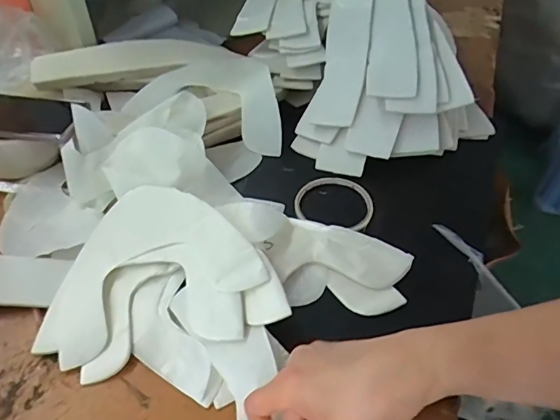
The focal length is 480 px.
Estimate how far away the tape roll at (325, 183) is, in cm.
54.1
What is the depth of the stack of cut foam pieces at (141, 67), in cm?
67.2
